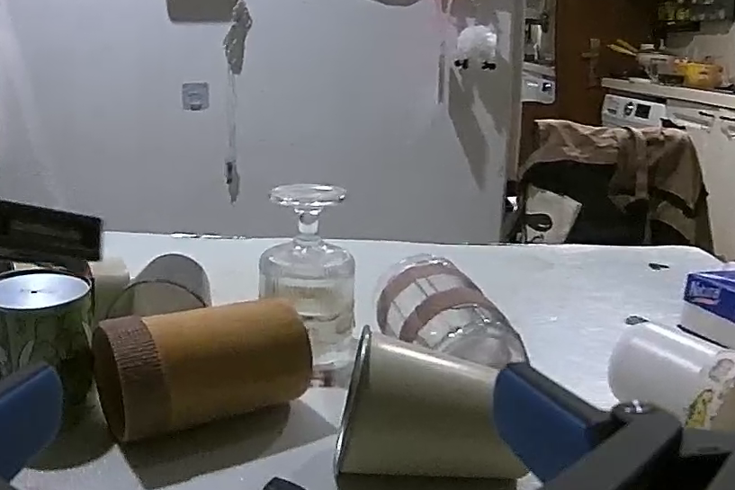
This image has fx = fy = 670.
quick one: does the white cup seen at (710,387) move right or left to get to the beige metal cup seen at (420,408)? Left
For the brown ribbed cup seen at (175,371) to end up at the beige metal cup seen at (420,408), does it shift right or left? Right
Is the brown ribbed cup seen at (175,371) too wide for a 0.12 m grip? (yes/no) No
